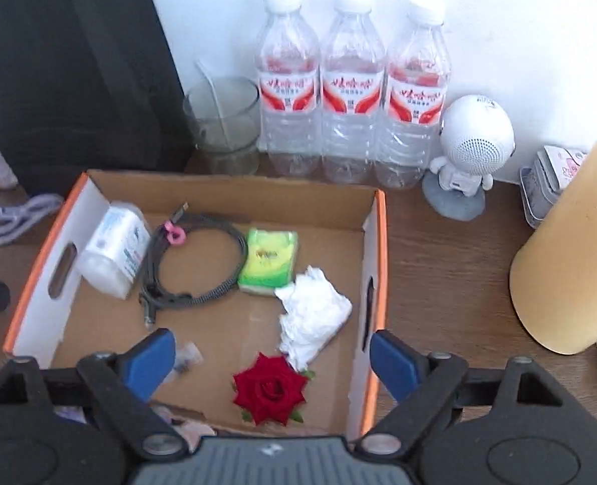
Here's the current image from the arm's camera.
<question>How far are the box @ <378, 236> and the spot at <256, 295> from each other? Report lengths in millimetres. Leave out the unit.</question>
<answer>133</answer>
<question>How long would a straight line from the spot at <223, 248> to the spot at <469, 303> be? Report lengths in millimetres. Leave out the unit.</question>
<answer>268</answer>
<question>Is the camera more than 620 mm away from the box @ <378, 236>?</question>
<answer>Nope</answer>
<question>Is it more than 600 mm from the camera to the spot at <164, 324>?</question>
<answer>Nope</answer>
